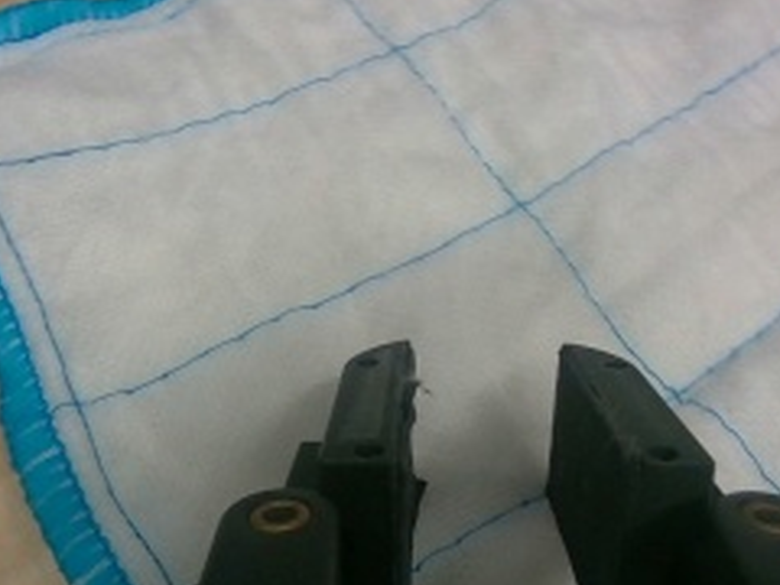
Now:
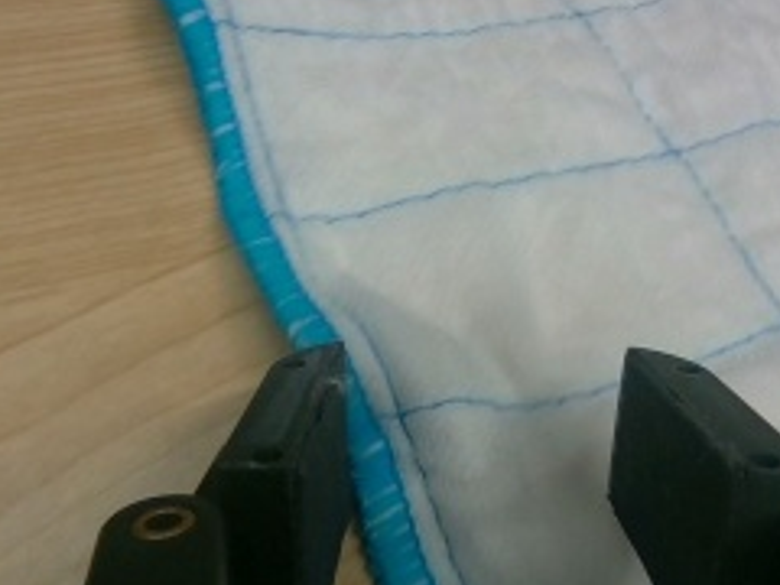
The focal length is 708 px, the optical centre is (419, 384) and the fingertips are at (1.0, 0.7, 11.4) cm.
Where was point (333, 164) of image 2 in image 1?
[123, 318]
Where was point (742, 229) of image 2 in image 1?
[604, 290]
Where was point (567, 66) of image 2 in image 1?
[387, 125]
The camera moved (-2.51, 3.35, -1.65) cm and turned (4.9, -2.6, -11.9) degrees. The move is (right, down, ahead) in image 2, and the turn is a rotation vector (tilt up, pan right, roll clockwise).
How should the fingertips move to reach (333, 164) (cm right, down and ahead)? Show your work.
In image 1: (123, 318)
Lens distortion: small
Corrected for the turn = (123, 318) rotated by (-4.9, 2.6, 11.9) degrees = (175, 324)
Disparity in y = 324 - 164 = 160 px
Pixels from centre = 324 - 384 = -60 px
Depth = (focal length * move down - pixels from centre * move ahead) / disparity = (708 * 3.35 - (-60) * (-1.65)) / 160 = (2371.8 - 99) / 160 = 2272.8 / 160 = 14.2 cm
Right of the camera = (x - centre x) * depth / focal length = (333 - 419) * 14.2 / 708 = -1.7 cm
Down from the camera = (y - centre y) * depth / focal length = (164 - 384) * 14.2 / 708 = -4.4 cm
From the fingertips = (right, down, depth) - fingertips = (-1.7, -4.4, 14.2) - (1.0, 0.7, 11.4) = (-2.7, -5.1, 2.8) cm
Between the fingers? no
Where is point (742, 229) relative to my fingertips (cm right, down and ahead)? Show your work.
In image 1: (604, 290)
Lens distortion: small
Corrected for the turn = (604, 290) rotated by (-4.9, 2.6, 11.9) degrees = (647, 394)
Disparity in y = 394 - 229 = 165 px
Pixels from centre = 394 - 384 = 10 px
Depth = (focal length * move down - pixels from centre * move ahead) / disparity = (708 * 3.35 - 10 * (-1.65)) / 165 = (2371.8 - (-16.5)) / 165 = 2388.3 / 165 = 14.5 cm
Right of the camera = (x - centre x) * depth / focal length = (742 - 419) * 14.5 / 708 = 6.6 cm
Down from the camera = (y - centre y) * depth / focal length = (229 - 384) * 14.5 / 708 = -3.2 cm
From the fingertips = (right, down, depth) - fingertips = (6.6, -3.2, 14.5) - (1.0, 0.7, 11.4) = (5.6, -3.9, 3.1) cm
Between the fingers? no
